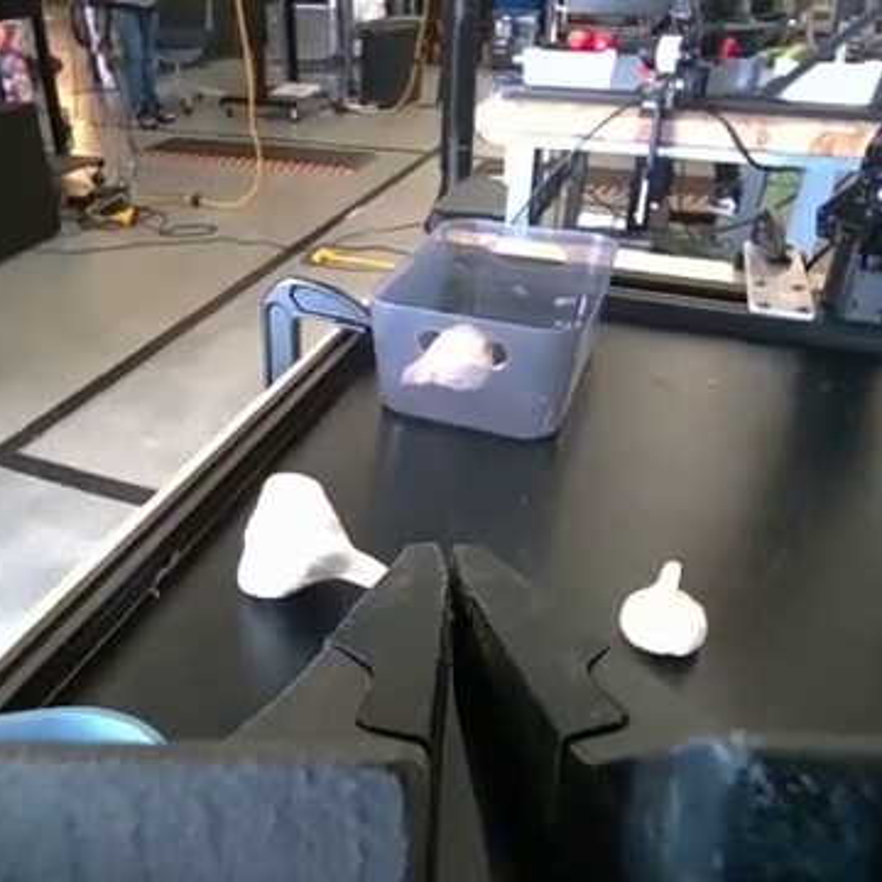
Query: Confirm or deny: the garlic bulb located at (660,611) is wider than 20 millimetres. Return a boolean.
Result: true
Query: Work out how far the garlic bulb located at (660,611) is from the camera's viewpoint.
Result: 348 millimetres
